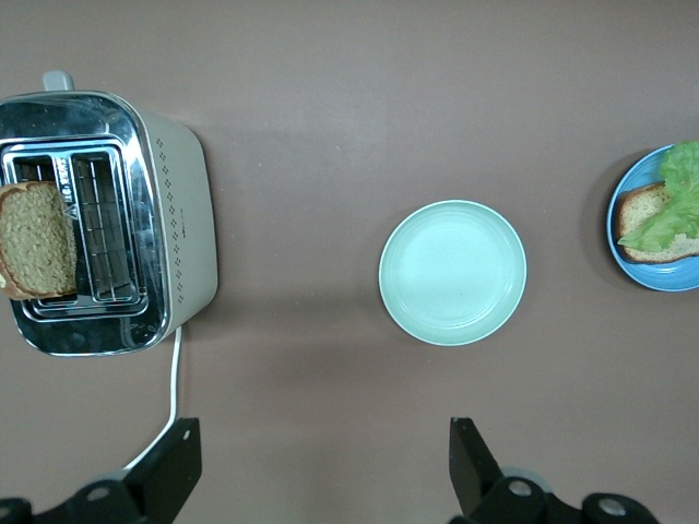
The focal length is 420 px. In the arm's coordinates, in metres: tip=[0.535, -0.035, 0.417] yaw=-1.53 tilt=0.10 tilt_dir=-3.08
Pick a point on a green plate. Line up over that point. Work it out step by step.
Green plate: pixel (452, 268)
Spot straight below the gripper: (345, 254)
Gap right in the image ≈ 0.147 m
Gap up in the image ≈ -0.020 m
Image right, in the arm's axes = (cos(yaw), sin(yaw)) = (cos(-1.53), sin(-1.53)) = (0.041, -0.999)
Image up, in the arm's axes = (-sin(yaw), cos(yaw)) = (0.999, 0.041)
Move = gap right × image right + gap up × image up = 0.147 × (0.041, -0.999) + (-0.020) × (0.999, 0.041) = (-0.014, -0.148) m
New position = tip + move = (0.535, -0.035) + (-0.014, -0.148) = (0.521, -0.183) m
Distance to move = √((-0.014)² + (-0.148)²) = 0.149 m
Lined up before moving (within 0.02 m)? 0.149 ≥ 0.02, so no
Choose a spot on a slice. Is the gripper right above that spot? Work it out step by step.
Slice: pixel (37, 240)
Spot straight below the gripper: (345, 254)
Gap right in the image ≈ -0.276 m
Gap up in the image ≈ 0.049 m
Image right, in the arm's axes = (cos(yaw), sin(yaw)) = (cos(-1.53), sin(-1.53)) = (0.041, -0.999)
Image up, in the arm's axes = (-sin(yaw), cos(yaw)) = (0.999, 0.041)
Move = gap right × image right + gap up × image up = -0.276 × (0.041, -0.999) + 0.049 × (0.999, 0.041) = (0.038, 0.278) m
New position = tip + move = (0.535, -0.035) + (0.038, 0.278) = (0.573, 0.243) m
Distance to move = √(0.038² + 0.278²) = 0.281 m
Lined up (within 0.02 m)? 0.281 ≥ 0.02, so no
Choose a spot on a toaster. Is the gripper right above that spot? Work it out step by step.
Toaster: pixel (127, 168)
Spot straight below the gripper: (345, 254)
Gap right in the image ≈ -0.194 m
Gap up in the image ≈ 0.112 m
Image right, in the arm's axes = (cos(yaw), sin(yaw)) = (cos(-1.53), sin(-1.53)) = (0.041, -0.999)
Image up, in the arm's axes = (-sin(yaw), cos(yaw)) = (0.999, 0.041)
Move = gap right × image right + gap up × image up = -0.194 × (0.041, -0.999) + 0.112 × (0.999, 0.041) = (0.104, 0.198) m
New position = tip + move = (0.535, -0.035) + (0.104, 0.198) = (0.639, 0.163) m
Distance to move = √(0.104² + 0.198²) = 0.224 m
Lined up (within 0.02 m)? 0.224 ≥ 0.02, so no
